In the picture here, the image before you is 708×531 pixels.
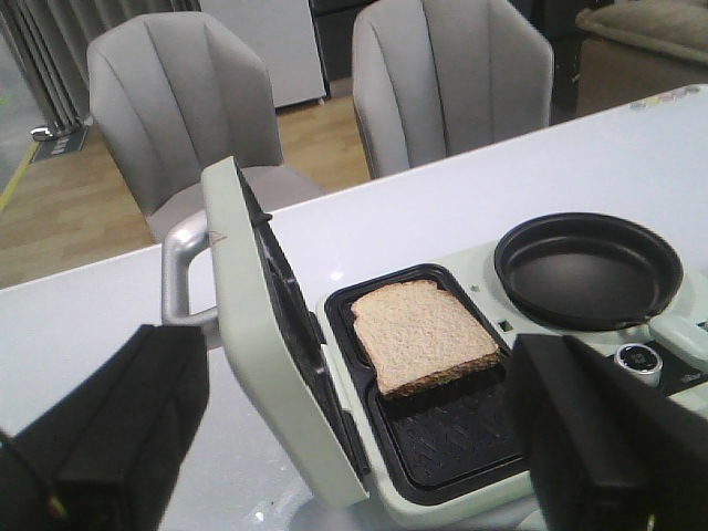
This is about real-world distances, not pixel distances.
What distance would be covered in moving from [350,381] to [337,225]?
347 millimetres

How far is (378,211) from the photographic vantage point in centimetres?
79.7

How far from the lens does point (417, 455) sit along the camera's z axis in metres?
0.407

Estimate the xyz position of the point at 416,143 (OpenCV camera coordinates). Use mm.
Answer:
(154, -244, 1354)

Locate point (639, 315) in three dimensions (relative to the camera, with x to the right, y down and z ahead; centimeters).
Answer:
(24.0, 6.3, 46.0)

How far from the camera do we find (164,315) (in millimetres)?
321

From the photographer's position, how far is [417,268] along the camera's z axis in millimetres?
579

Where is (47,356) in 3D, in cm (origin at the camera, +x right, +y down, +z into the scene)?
(-36.5, 13.7, 64.8)

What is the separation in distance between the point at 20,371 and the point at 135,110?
1.014 meters

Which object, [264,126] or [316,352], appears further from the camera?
[264,126]

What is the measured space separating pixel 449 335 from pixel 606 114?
2.141ft

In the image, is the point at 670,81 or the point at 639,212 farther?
the point at 670,81

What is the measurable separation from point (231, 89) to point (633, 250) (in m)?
1.273

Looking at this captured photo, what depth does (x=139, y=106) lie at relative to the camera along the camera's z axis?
149.4 centimetres

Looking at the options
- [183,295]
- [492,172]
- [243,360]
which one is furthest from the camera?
[492,172]

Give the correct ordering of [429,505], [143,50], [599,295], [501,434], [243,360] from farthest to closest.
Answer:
[143,50]
[599,295]
[501,434]
[429,505]
[243,360]

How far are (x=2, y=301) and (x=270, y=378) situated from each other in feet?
2.168

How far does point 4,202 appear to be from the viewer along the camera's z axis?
2.904 m

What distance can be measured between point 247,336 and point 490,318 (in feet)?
0.965

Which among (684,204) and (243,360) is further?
(684,204)

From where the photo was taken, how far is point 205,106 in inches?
62.40

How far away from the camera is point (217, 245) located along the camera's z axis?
1.115ft

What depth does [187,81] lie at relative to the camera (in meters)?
1.552
